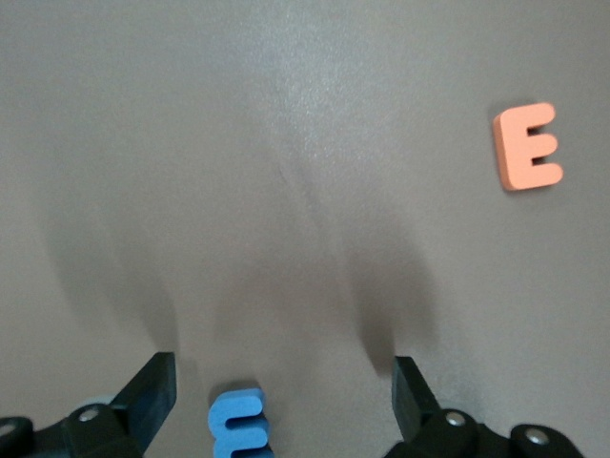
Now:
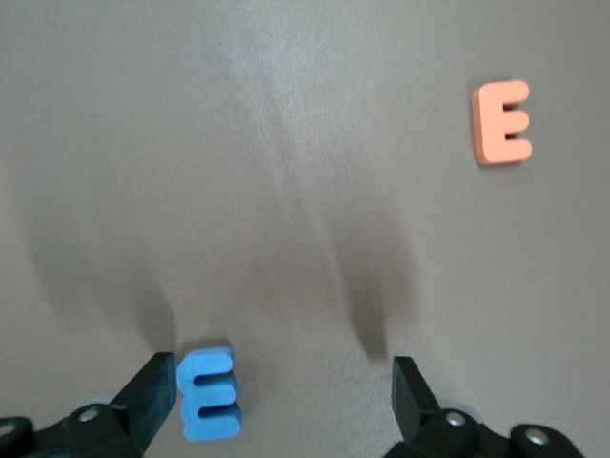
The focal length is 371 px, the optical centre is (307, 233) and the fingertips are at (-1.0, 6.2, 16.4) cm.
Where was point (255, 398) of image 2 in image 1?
[287, 439]
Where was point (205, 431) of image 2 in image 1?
out of view
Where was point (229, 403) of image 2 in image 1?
[261, 446]
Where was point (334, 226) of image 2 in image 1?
[350, 250]
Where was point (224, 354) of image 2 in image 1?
[254, 396]
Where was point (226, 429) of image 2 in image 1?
out of view
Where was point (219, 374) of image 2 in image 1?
[250, 416]
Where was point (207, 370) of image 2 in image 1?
[238, 413]
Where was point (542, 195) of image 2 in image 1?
[578, 219]
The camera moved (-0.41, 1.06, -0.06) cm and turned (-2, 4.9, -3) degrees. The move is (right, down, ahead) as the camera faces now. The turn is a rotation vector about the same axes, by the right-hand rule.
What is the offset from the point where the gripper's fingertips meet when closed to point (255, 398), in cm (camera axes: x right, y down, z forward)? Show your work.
Same point in image 1: (287, 439)
Lens distortion: small
With the camera's turn undone = (287, 439) rotated by (2, -4.9, 3) degrees = (245, 422)
Shift in y = 422 - 398 = 24 px
Pixels from centre = 422 - 233 = 189 px
Depth = (focal length * move down - pixels from centre * move ahead) / shift = (371 * 1.06 - 189 * (-0.06)) / 24 = (393.26 - (-11.34)) / 24 = 404.6 / 24 = 16.9 cm
Right of the camera = (x - centre x) * depth / focal length = (255 - 307) * 16.9 / 371 = -2.4 cm
Down from the camera = (y - centre y) * depth / focal length = (398 - 233) * 16.9 / 371 = 7.5 cm
From the fingertips = (right, down, depth) - fingertips = (-2.4, 7.5, 16.9) - (-1.0, 6.2, 16.4) = (-1.4, 1.3, 0.5) cm
Would the fingertips close on that exact spot? maybe
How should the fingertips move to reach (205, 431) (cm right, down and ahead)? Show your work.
Same point in image 1: out of view, so can't triangulate
Depth: about 15.5 cm
Right of the camera = (x - centre x) * depth / focal length = (205 - 307) * 15.5 / 371 = -4.3 cm
Down from the camera = (y - centre y) * depth / focal length = (431 - 233) * 15.5 / 371 = 8.3 cm
From the fingertips = (right, down, depth) - fingertips = (-4.3, 8.3, 15.5) - (-1.0, 6.2, 16.4) = (-3.3, 2.1, -0.9) cm
Would the fingertips close on that exact spot? no
